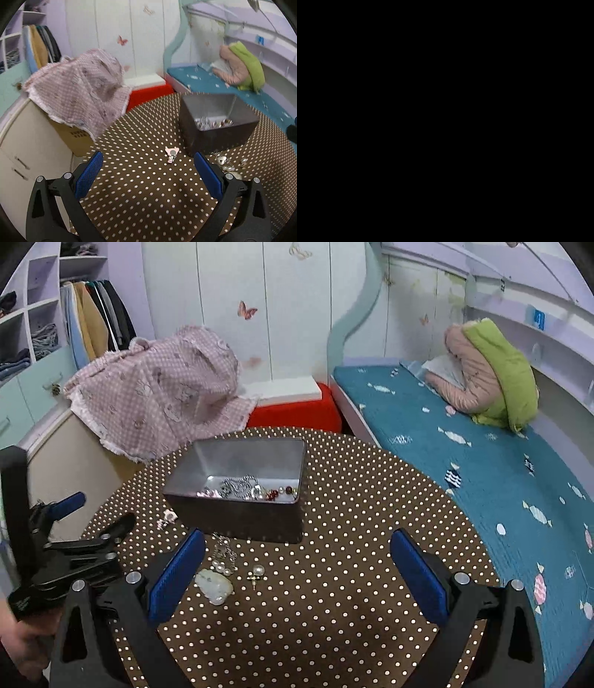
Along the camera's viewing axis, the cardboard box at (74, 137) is 0.809 m out.
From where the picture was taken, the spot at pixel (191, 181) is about 0.145 m away.
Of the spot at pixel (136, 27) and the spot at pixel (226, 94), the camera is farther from the spot at pixel (136, 27).
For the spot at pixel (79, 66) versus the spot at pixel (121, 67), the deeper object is the spot at pixel (121, 67).
